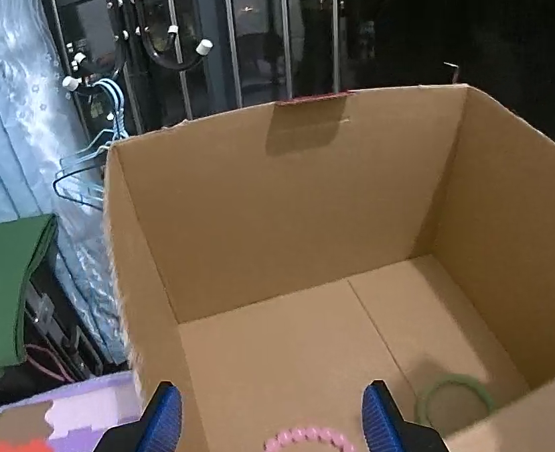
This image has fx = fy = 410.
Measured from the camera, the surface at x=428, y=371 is 0.350 m away.
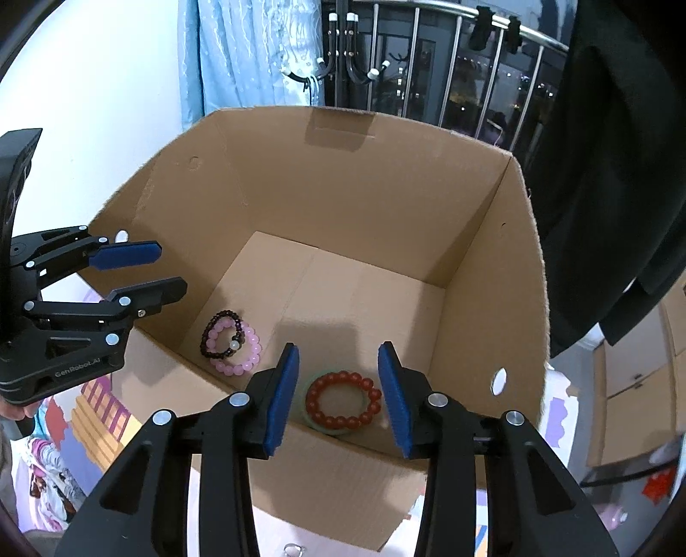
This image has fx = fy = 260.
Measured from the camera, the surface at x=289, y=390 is 0.095 m away.
